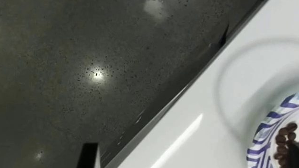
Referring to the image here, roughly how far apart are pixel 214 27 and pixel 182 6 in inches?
5.06

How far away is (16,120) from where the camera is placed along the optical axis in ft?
4.847

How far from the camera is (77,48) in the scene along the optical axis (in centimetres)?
133.1

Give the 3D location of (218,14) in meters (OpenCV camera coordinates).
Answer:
(0.224, -0.225, 1.177)

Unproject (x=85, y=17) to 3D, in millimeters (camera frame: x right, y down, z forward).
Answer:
(-237, -244, 1297)

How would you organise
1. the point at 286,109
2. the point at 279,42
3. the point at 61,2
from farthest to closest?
the point at 61,2
the point at 279,42
the point at 286,109

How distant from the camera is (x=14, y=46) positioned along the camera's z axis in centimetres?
139.2

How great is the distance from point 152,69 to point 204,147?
2.909 ft

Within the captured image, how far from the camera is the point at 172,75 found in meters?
1.261

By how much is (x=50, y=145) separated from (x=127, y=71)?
49.0cm

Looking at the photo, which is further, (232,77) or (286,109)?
(232,77)

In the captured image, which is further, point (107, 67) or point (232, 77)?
point (107, 67)

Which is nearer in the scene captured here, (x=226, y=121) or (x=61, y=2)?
(x=226, y=121)

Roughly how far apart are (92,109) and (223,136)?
1033mm

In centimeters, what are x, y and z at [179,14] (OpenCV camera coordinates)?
(9.9, -23.4, 121.1)

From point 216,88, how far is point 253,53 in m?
0.052

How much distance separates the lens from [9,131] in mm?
1498

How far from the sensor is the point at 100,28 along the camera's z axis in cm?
129.3

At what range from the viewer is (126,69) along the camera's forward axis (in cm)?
130.2

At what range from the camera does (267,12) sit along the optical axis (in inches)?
13.76

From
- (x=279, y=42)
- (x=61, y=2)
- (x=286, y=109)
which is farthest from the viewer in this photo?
(x=61, y=2)

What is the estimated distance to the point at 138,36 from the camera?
4.147 ft

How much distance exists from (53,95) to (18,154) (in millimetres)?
355
